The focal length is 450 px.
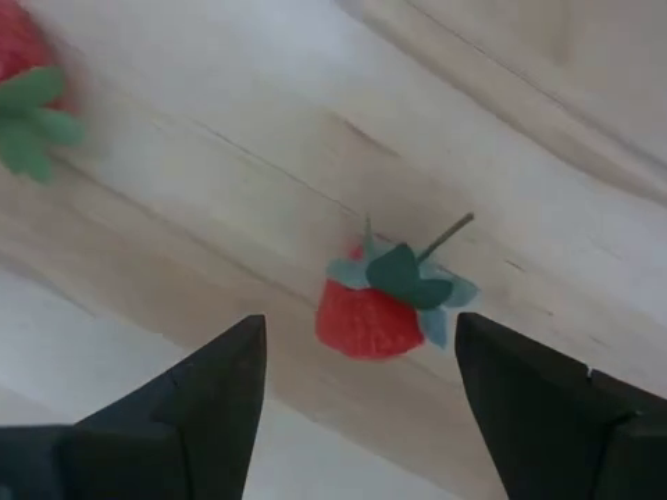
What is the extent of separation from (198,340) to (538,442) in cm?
10.4

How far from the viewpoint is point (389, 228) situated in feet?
0.451

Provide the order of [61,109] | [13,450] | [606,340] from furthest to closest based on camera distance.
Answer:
[606,340] → [61,109] → [13,450]

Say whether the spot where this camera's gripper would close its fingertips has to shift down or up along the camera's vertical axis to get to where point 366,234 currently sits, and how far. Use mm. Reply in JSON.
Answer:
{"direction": "up", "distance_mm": 24}

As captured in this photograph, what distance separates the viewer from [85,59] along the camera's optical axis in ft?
0.410

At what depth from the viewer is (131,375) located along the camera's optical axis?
0.478 ft

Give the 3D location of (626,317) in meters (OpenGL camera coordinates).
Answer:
(0.093, -0.021, -0.145)

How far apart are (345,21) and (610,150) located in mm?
86

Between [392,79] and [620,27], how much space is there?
0.064 meters

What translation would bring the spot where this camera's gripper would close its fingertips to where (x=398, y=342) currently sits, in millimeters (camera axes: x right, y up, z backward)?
(11, -6, -14)

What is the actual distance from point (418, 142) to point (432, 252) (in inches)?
1.31

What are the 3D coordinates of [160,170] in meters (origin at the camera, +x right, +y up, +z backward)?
(-0.051, 0.024, -0.132)

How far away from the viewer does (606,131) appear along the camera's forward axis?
0.133 metres

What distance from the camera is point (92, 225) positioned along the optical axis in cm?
13.5

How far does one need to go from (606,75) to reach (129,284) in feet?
0.505

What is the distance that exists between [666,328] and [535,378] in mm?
104

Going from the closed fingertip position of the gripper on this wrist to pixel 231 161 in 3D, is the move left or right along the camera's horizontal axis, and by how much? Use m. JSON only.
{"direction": "left", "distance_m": 0.037}

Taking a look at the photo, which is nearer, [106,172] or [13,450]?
[13,450]

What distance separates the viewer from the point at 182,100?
0.420 feet

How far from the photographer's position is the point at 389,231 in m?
0.138

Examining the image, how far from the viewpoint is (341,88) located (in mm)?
129

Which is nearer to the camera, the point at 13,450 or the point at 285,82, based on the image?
the point at 13,450

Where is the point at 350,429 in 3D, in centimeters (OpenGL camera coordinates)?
(0.6, -6.1, -15.2)

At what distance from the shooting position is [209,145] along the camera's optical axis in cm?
13.1

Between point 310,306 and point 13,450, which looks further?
point 310,306

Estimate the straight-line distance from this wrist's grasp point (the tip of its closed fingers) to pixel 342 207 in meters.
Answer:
0.042

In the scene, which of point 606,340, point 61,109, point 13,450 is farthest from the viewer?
point 606,340
